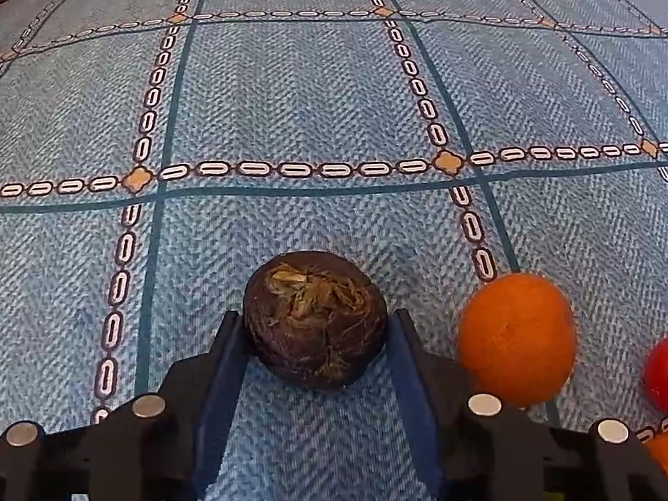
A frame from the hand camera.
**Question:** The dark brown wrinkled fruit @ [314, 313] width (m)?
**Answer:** Around 0.04 m

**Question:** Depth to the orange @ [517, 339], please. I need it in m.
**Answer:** Around 0.10 m

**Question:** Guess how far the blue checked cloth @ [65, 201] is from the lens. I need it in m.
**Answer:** Around 0.16 m

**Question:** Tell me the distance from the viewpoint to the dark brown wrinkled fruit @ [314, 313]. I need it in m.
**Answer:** Around 0.11 m

